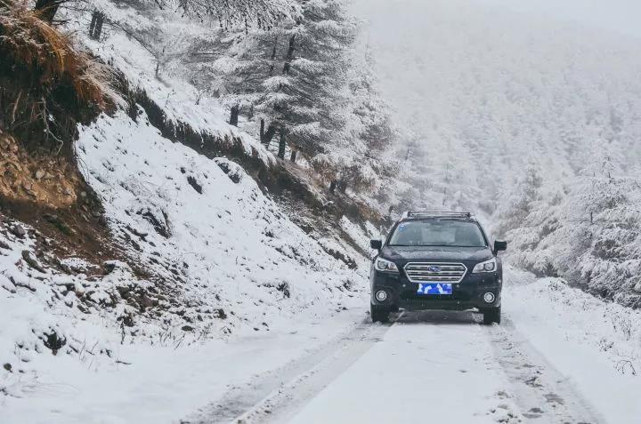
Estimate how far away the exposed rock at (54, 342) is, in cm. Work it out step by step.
Opposite edges: (44, 333), (60, 348)
Physical span ≈ 20.1 cm
Span in pixels = √((60 - 44)² + (348 - 333)²) = 22 px
Focal length ≈ 540 px
Distance = focal length · physical span / span in pixels = 540 · 20.1 / 22 = 493.4 cm
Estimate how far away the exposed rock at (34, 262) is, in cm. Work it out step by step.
Opposite edges: (23, 250), (43, 273)
Physical span ≈ 31.4 cm
Span in pixels = √((43 - 23)² + (273 - 250)²) = 30 px
Distance = focal length · physical span / span in pixels = 540 · 31.4 / 30 = 565.2 cm
